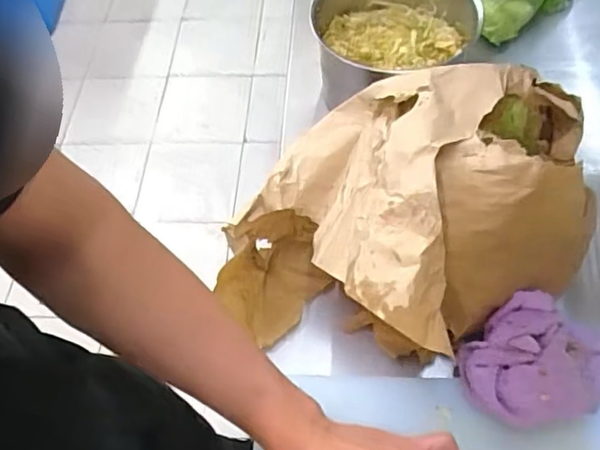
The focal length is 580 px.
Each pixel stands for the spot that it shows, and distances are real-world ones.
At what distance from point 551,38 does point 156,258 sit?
25.67 inches

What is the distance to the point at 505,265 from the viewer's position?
49.2 centimetres

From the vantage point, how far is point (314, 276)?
607mm

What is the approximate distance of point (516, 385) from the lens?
0.498 meters

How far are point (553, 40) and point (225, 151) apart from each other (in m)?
1.283

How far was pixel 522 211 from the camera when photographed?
0.472 m

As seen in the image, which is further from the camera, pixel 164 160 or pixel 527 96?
pixel 164 160

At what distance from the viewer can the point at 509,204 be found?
470mm

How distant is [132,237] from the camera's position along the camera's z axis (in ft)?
1.383

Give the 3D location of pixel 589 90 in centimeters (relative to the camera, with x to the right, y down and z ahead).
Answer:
(37.7, -17.6, 73.9)

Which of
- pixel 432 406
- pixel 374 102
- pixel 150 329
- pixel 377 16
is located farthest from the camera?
pixel 377 16

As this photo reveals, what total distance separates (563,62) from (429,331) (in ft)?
1.658

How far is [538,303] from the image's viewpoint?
517 millimetres

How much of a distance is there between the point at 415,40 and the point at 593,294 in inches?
14.48

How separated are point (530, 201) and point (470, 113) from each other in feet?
0.333

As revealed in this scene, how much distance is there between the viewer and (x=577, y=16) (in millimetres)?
809

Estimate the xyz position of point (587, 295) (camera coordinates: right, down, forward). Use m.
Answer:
(0.319, 0.078, 0.629)

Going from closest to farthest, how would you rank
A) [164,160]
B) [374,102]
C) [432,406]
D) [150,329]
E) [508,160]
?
1. [150,329]
2. [508,160]
3. [432,406]
4. [374,102]
5. [164,160]

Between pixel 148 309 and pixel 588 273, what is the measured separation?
0.470 metres

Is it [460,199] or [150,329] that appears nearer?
[150,329]

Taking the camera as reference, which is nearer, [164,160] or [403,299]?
[403,299]

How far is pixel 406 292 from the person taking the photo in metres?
0.458

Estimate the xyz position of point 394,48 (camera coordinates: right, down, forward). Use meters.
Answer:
(0.115, -0.216, 0.700)
